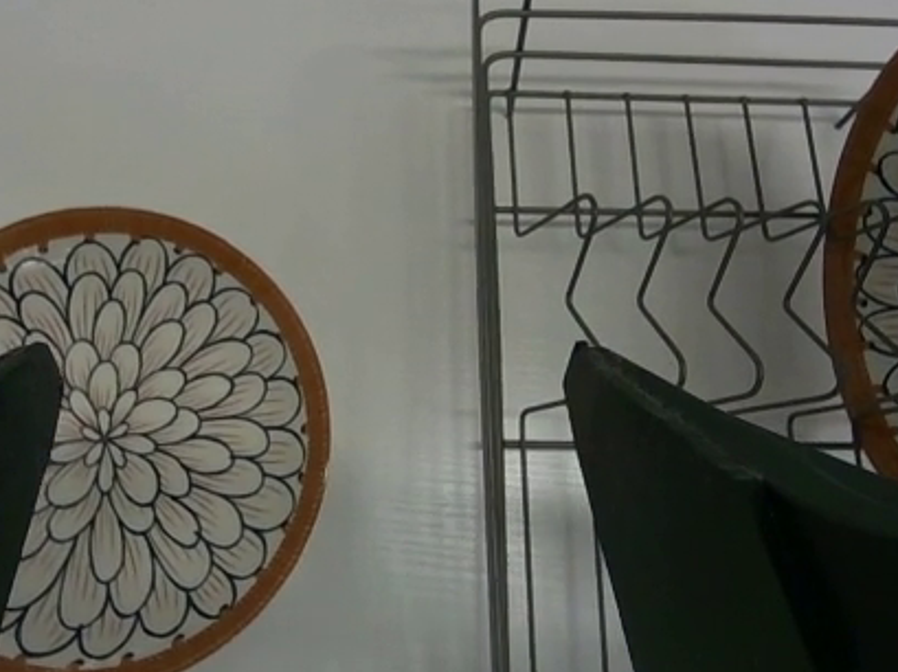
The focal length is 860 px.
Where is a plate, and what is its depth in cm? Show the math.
Pixel: (185, 477)
Endpoints: (3, 230), (220, 644)
Size in pixels = √((220 − 3)² + (644 − 230)²) = 467 px
Physical size ≈ 20.5 cm
Depth = focal length × physical size ÷ size in pixels = 860 × 20.5 ÷ 467 = 37.8 cm
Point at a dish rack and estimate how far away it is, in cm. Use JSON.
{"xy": [668, 86], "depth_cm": 45.5}
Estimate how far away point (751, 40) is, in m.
0.47
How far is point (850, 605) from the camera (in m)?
0.07
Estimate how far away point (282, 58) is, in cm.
45.5
